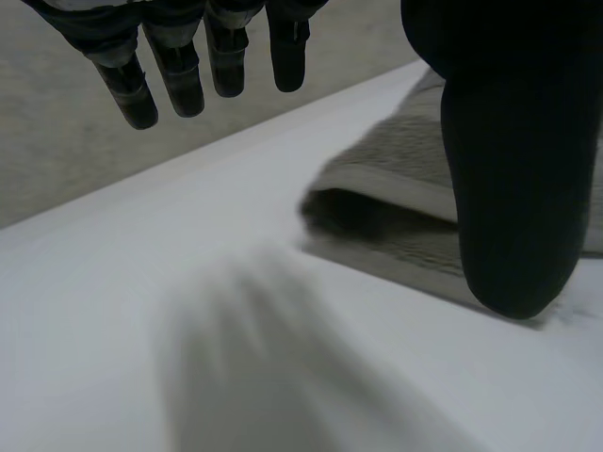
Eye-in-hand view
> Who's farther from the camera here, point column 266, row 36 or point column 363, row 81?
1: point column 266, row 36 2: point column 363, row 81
2: point column 363, row 81
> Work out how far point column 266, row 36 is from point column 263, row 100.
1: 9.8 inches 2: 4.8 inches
2: 4.8 inches
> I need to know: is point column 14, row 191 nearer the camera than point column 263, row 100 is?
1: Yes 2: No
1: Yes
